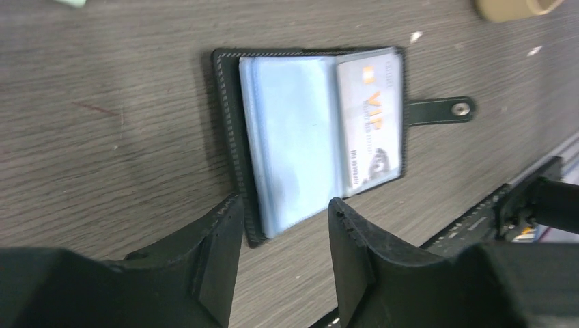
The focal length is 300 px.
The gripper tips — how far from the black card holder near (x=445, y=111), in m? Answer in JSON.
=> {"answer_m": 0.169}
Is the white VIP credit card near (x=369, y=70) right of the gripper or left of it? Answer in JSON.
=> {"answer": "right"}
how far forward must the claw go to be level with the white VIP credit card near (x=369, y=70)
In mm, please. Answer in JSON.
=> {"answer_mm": 93}
